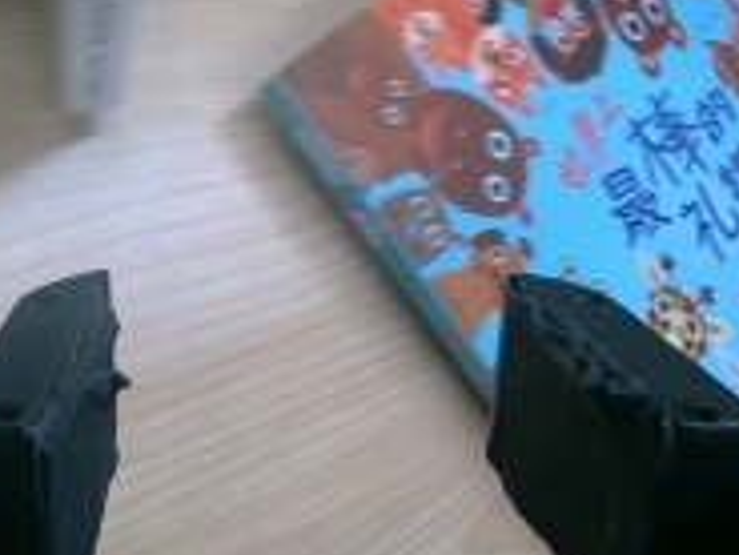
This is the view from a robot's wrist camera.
- What's the distance to the surface at 10,404 from the camera position? (Unit: cm) Answer in a sentence.
- The estimated depth of the surface at 10,404 from the camera is 7.3 cm.
- What's the distance to the blue cover located at 616,70 from the camera position? (Unit: cm) Answer in a sentence.
- The estimated depth of the blue cover located at 616,70 from the camera is 34.6 cm.
- What's the distance to the surface at 74,90 from the camera position? (Unit: cm) Answer in a sentence.
- The estimated depth of the surface at 74,90 from the camera is 21.1 cm.
